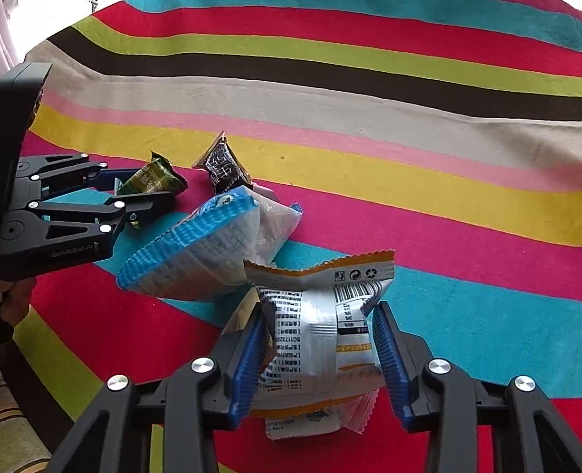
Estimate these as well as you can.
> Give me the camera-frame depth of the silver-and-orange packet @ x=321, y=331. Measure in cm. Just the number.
9
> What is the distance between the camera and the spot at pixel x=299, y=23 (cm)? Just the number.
31
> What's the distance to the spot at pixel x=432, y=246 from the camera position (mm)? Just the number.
160
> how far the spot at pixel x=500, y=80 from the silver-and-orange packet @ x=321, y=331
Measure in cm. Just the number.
31
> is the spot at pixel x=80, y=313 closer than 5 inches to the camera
nope
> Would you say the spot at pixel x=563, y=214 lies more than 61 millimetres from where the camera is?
yep
